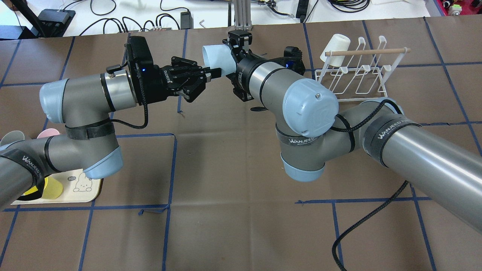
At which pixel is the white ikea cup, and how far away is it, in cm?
(338, 42), 81.9 cm
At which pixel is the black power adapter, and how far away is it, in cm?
(186, 20), 120.9 cm
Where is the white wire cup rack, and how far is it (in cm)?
(364, 75), 94.9 cm
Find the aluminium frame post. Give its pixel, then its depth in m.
(243, 22), 1.034 m
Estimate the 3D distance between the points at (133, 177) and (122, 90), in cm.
43.0
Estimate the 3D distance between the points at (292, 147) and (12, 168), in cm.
46.3
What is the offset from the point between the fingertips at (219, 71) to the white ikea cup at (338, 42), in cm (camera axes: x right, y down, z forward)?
35.1, -14.7, 23.7
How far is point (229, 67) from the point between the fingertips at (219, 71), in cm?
2.4
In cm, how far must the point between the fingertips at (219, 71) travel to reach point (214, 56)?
3.4
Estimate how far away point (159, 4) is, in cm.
128.2
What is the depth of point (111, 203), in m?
0.805
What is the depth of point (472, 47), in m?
0.981
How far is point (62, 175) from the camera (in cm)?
85.4
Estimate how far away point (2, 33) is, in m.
1.170
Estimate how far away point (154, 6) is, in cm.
127.5
